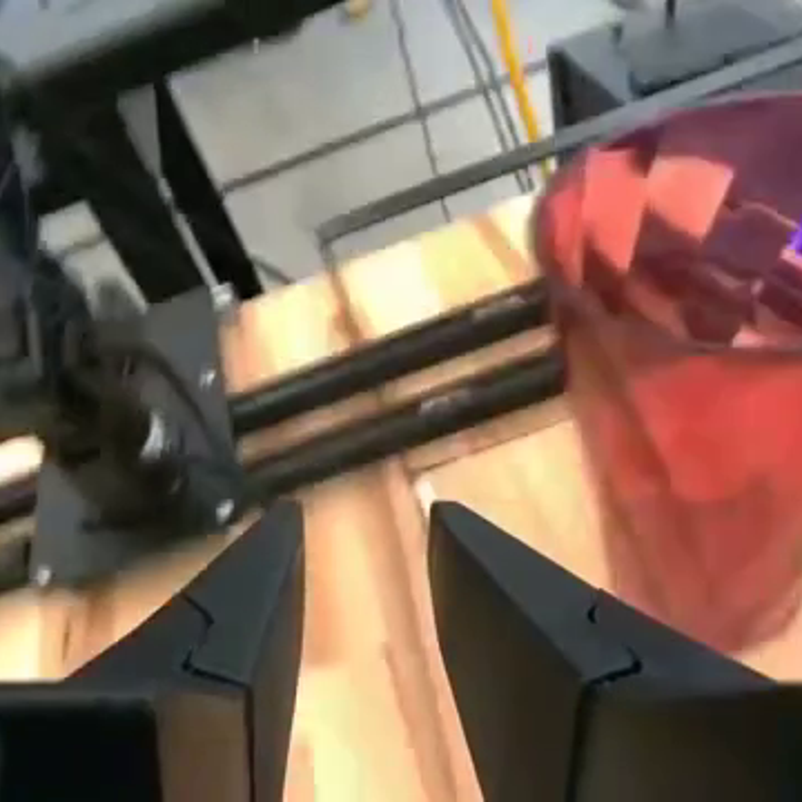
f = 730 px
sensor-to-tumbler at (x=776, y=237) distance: 7.2 in.
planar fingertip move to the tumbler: Right by 4.3 in and up by 1.2 in.
